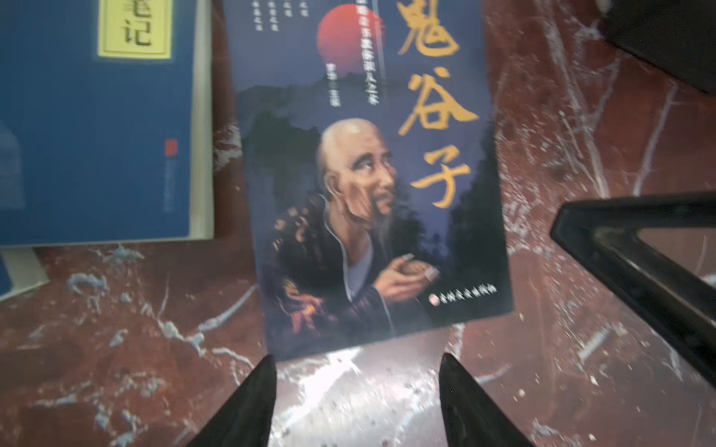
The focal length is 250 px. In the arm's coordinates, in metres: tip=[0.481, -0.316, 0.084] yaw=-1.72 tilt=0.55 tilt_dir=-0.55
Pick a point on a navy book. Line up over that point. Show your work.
Navy book: pixel (105, 66)
Going straight down, the gripper lands at: (338, 322)
Error right in the image ≈ -0.107 m
Error up in the image ≈ 0.118 m
Image right, in the arm's axes = (cos(yaw), sin(yaw)) = (cos(-1.72), sin(-1.72)) = (-0.149, -0.989)
Image up, in the arm's axes = (-sin(yaw), cos(yaw)) = (0.989, -0.149)
Move = error right × image right + error up × image up = -0.107 × (-0.149, -0.989) + 0.118 × (0.989, -0.149) = (0.133, 0.088) m
Goal = tip + move = (0.481, -0.316) + (0.133, 0.088) = (0.614, -0.228) m
Length of the move = √(0.133² + 0.088²) = 0.159 m
Already lined up (within 0.02 m)? 0.159 ≥ 0.02, so no
